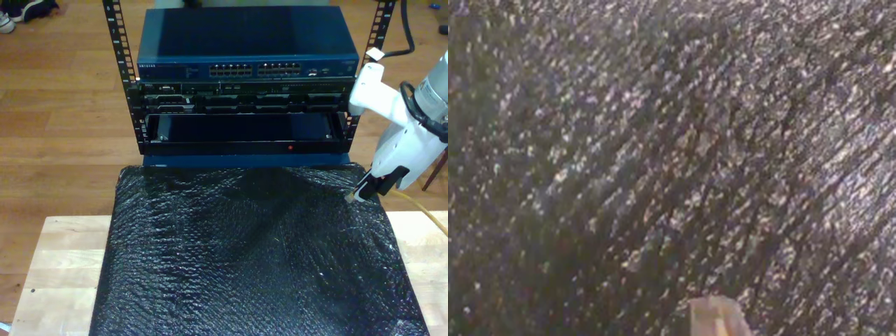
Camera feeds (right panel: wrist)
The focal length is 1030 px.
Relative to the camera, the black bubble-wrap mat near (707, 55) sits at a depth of 34.5 cm.
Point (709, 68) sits 34.5 cm from the camera.
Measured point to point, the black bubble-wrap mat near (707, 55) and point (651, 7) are 2.4 cm apart.
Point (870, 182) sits 33.6 cm from the camera.
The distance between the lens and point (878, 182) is 33.6 cm.
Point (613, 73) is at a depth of 34.9 cm.
